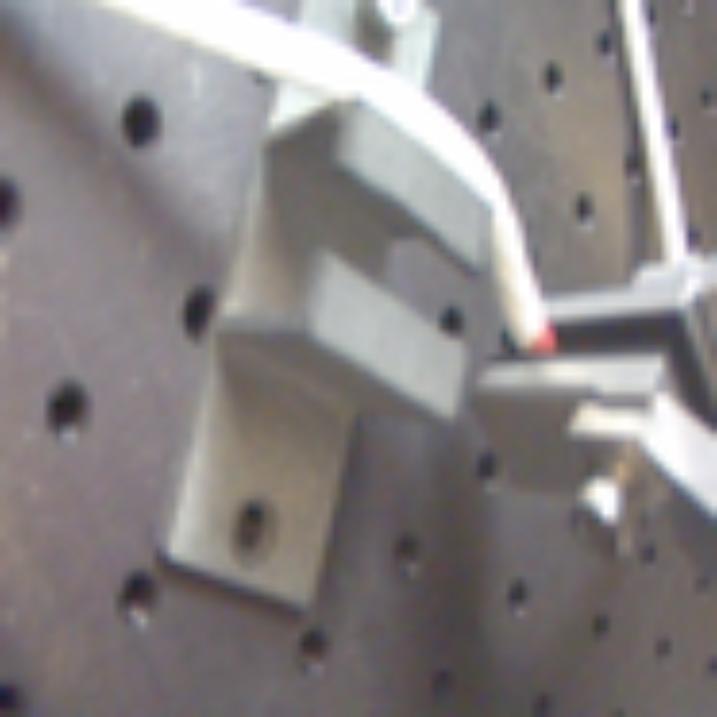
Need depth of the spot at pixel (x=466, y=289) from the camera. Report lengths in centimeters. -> 16.0cm
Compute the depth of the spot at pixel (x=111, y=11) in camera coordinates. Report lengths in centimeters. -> 10.5cm
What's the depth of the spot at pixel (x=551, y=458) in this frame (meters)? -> 0.127m
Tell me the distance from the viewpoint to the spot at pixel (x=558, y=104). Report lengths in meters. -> 0.178m
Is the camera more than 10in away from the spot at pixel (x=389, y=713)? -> no
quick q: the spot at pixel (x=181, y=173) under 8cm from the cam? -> no
